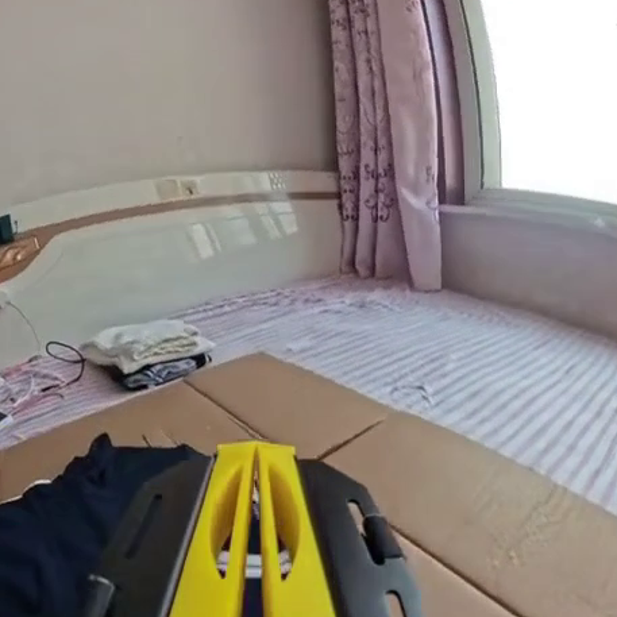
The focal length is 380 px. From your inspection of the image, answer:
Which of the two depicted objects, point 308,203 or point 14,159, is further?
point 308,203

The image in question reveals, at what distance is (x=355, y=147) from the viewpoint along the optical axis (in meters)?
3.553

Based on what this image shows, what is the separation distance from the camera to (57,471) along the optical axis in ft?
3.121

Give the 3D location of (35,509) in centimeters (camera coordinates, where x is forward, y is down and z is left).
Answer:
(75.1, 48.4, 74.2)

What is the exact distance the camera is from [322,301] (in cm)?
285.8

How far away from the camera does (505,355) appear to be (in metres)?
1.834

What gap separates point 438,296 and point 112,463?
264.4 cm

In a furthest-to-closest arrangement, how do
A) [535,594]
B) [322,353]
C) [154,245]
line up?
1. [154,245]
2. [322,353]
3. [535,594]

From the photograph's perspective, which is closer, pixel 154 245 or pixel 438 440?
pixel 438 440

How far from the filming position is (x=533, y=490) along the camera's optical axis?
81.0 centimetres

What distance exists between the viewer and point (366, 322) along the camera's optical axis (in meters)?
2.379

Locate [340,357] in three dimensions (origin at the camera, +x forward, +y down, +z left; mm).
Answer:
(1850, 226, -157)

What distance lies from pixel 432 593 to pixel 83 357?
2203 mm

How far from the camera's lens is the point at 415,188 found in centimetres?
318.7

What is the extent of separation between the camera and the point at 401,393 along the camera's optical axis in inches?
57.24

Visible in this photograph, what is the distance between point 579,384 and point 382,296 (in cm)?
164.7

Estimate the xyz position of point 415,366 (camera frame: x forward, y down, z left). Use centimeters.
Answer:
(170.6, 23.9, -48.3)

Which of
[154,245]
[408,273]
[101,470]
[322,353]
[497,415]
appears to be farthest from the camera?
[408,273]

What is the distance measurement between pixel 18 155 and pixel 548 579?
3.314 metres

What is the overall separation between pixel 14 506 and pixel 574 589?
142.1 cm

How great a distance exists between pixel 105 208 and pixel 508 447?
267.5 cm

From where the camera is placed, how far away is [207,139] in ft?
9.801

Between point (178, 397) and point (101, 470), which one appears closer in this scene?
point (101, 470)
